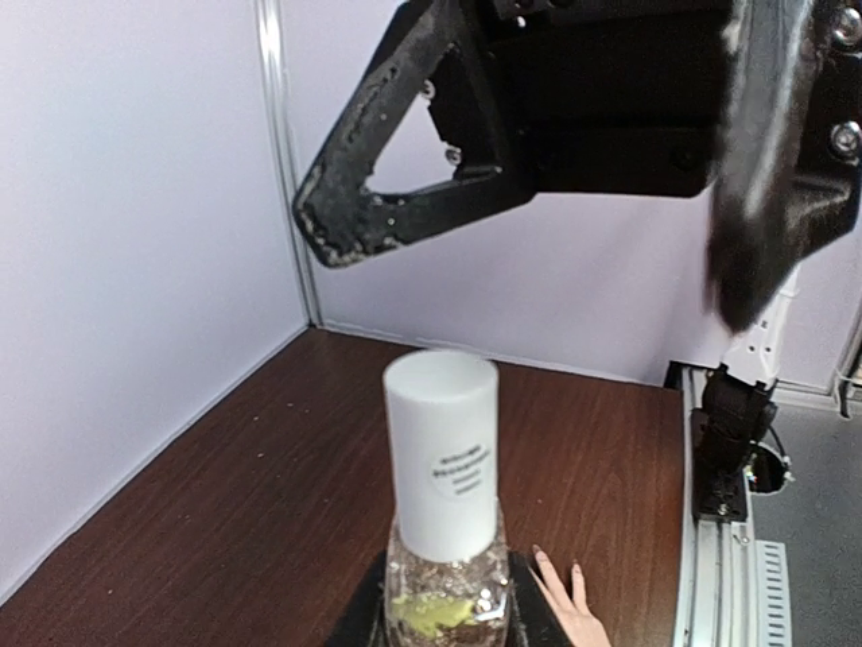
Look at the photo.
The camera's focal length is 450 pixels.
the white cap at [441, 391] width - 0.6 inches
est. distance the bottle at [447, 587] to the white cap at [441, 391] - 1.3 inches
